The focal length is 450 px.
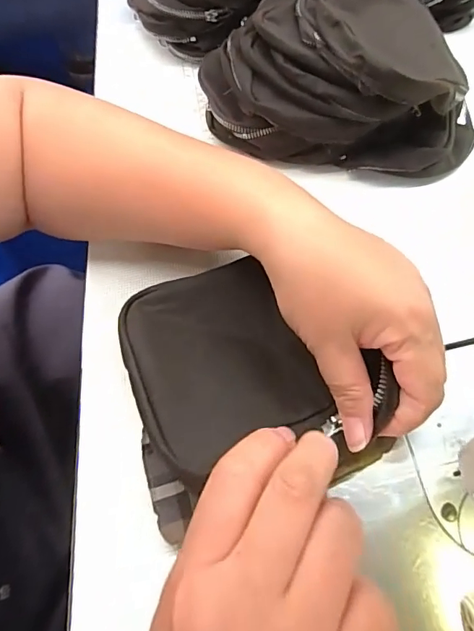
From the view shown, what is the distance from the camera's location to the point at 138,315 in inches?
11.08

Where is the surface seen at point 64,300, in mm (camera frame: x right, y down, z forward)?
(-167, -25, 480)

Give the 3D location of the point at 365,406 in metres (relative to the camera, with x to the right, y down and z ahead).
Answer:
(0.068, 0.041, 0.244)

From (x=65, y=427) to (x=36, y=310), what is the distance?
4.37 inches

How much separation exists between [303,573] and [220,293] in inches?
5.71

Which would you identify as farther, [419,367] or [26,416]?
[26,416]

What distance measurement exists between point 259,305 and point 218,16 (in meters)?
0.279

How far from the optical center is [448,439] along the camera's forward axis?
266 millimetres

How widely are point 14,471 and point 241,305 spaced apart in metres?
0.256

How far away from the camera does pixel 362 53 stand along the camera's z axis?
0.878 ft

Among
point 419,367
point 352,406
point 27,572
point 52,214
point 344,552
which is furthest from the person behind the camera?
point 27,572

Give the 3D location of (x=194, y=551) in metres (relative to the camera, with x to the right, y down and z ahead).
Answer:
(-0.013, 0.079, 0.196)

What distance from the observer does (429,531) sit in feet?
0.823

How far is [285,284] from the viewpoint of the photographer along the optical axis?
23.3cm

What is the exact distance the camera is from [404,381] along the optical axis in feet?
0.756

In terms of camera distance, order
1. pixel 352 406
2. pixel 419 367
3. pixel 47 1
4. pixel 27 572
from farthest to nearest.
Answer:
pixel 47 1 > pixel 27 572 > pixel 352 406 > pixel 419 367

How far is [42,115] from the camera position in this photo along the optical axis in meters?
0.275

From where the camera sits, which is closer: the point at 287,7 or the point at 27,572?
the point at 287,7

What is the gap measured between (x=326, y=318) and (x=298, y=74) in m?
0.186

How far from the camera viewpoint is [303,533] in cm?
19.0

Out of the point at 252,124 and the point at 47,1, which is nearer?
the point at 252,124

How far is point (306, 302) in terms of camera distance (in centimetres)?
23.1

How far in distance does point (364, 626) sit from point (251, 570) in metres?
0.042
